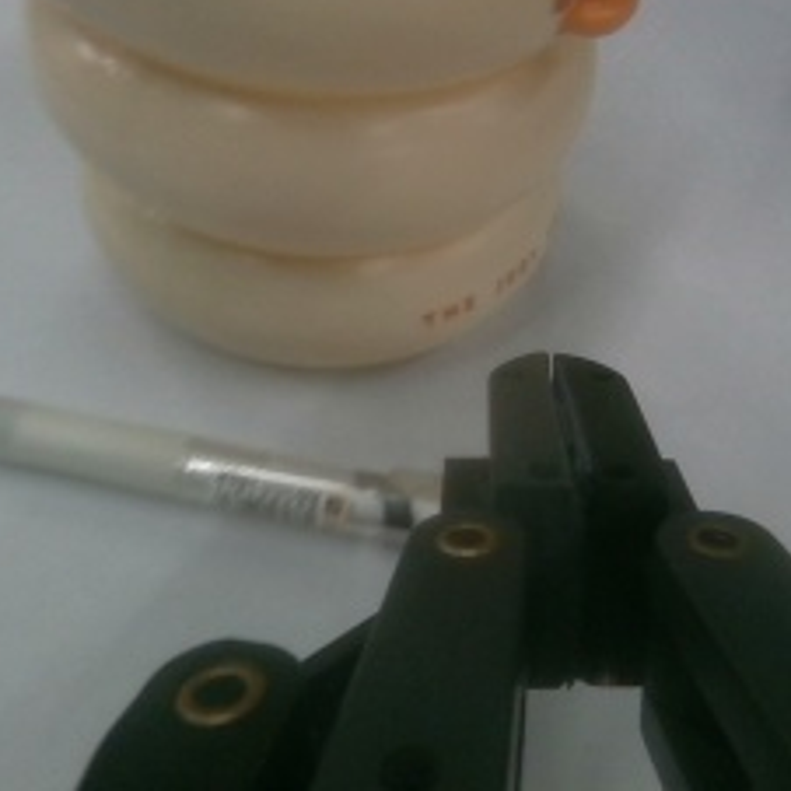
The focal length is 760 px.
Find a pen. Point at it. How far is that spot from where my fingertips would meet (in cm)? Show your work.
Where the fingertips would meet: at (540, 422), depth ≈ 11.4 cm
Pen: at (159, 463), depth ≈ 13.5 cm
Forward = object depth − fingertip depth = 13.5 − 11.4 = 2.1 cm
Right of the fingertips ≈ -6.6 cm
Down from the fingertips ≈ 0.9 cm
Total distance = √(forward² + right² + down²) = √(2.1² + (-6.6)² + 0.9²) = 7.0 cm
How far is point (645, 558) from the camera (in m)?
0.074
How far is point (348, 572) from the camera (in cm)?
13.6
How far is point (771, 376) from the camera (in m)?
0.177
